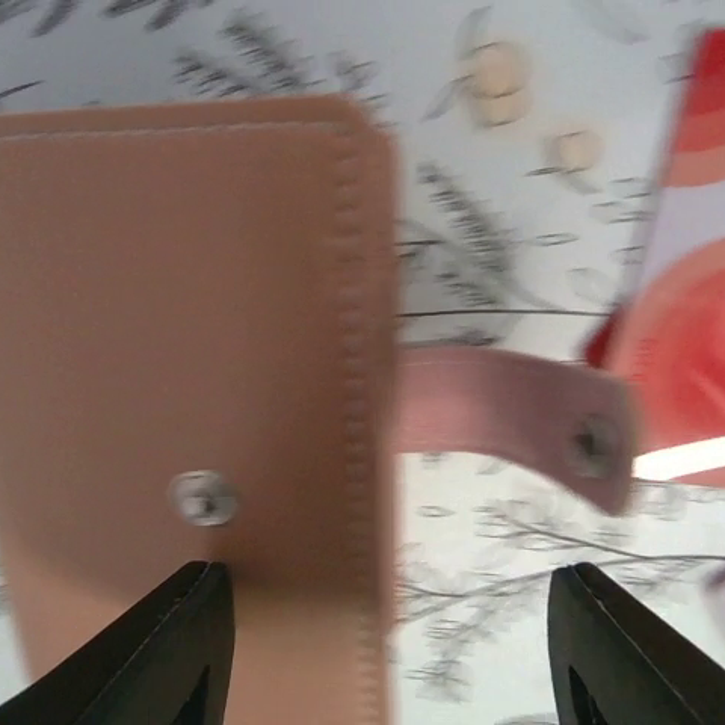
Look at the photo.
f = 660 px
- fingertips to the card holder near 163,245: 5.8 centimeters.
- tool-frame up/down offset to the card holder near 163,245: Up: 5.0 centimeters.
